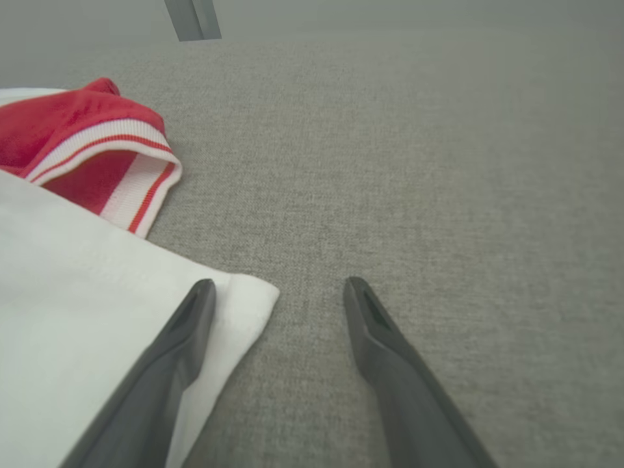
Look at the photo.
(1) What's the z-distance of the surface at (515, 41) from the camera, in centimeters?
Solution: 19 cm
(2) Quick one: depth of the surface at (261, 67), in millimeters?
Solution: 194 mm
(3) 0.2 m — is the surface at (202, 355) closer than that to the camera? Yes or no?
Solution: Yes
